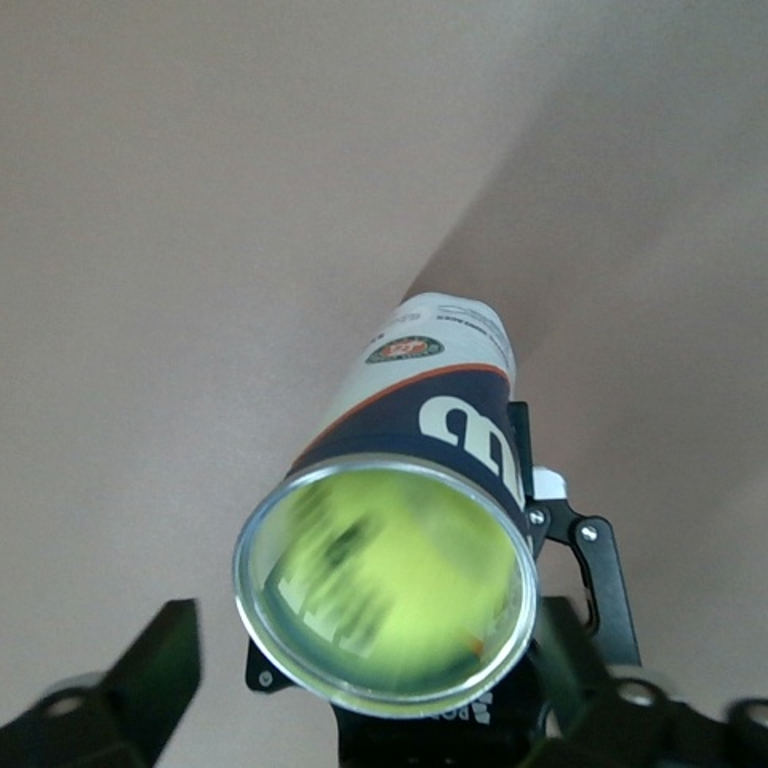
the can distance to camera: 17.3 centimetres
jaw alignment to the can: 0.3 centimetres right / 0.8 centimetres up
